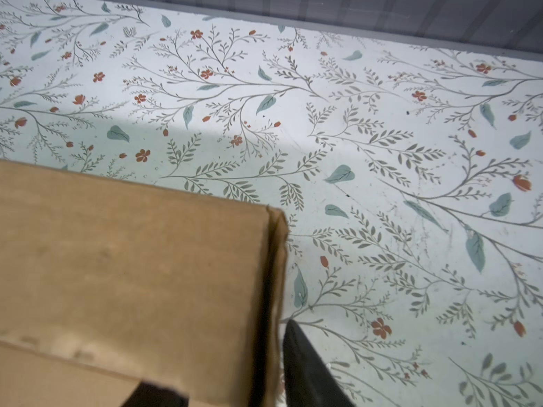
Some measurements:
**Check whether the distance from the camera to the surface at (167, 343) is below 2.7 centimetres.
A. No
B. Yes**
A.

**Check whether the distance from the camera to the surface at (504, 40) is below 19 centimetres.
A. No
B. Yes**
A.

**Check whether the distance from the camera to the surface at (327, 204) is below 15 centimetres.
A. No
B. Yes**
A.

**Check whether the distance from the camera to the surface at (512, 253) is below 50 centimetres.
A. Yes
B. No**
A.

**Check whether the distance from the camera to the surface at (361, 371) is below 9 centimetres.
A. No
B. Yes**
A.

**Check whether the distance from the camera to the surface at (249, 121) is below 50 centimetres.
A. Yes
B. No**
A.

